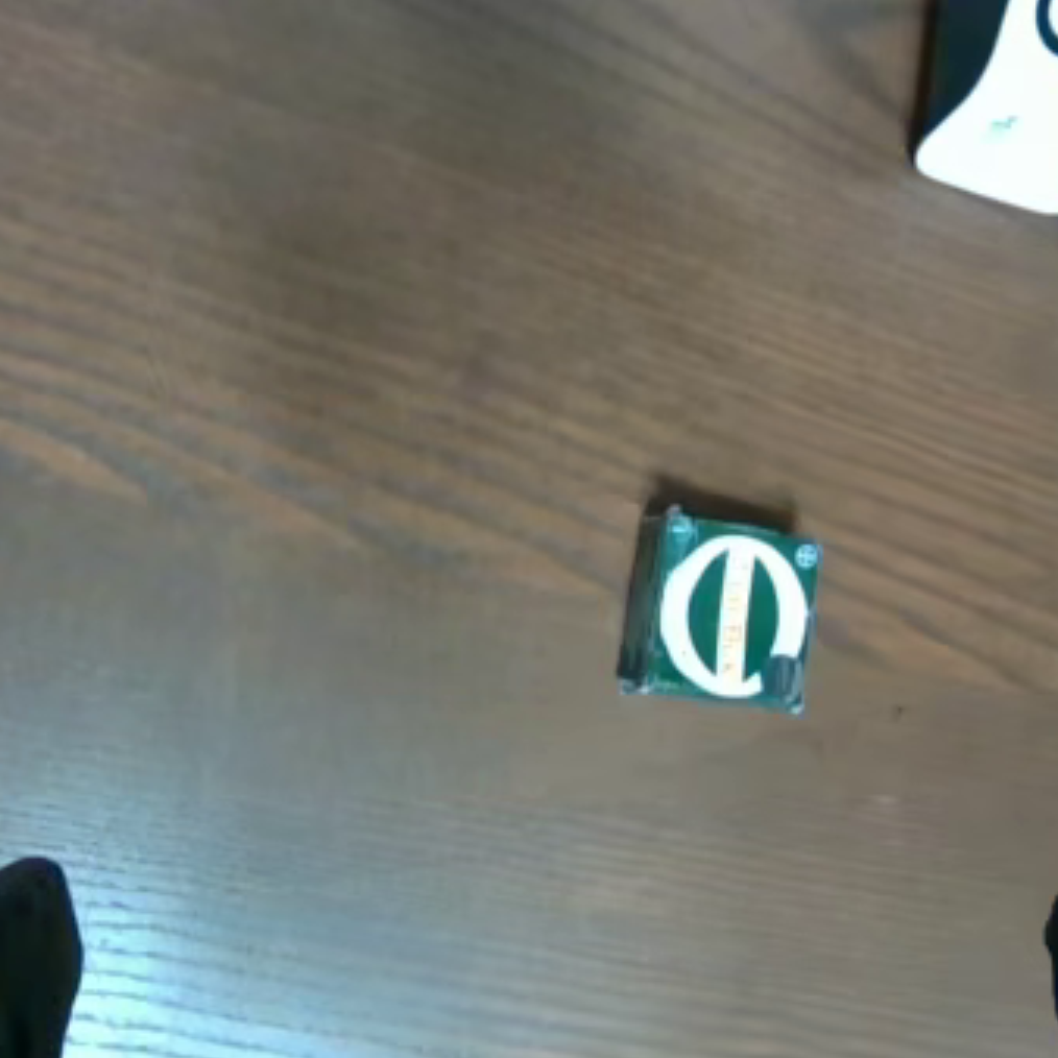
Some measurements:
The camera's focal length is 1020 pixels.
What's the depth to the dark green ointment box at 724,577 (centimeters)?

36.0 centimeters

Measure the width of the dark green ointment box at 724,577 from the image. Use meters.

0.067 meters

